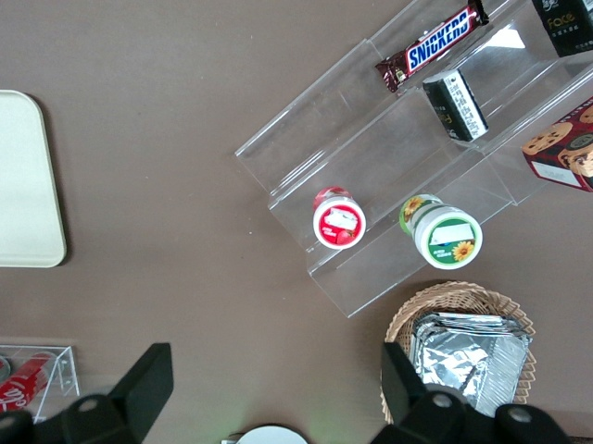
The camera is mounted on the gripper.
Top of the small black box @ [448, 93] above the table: 14 centimetres
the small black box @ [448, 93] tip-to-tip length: 8 centimetres
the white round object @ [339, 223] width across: 5 centimetres
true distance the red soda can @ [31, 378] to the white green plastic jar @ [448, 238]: 63 centimetres
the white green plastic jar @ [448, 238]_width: 5 centimetres
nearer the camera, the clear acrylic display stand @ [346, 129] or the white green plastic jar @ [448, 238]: the white green plastic jar
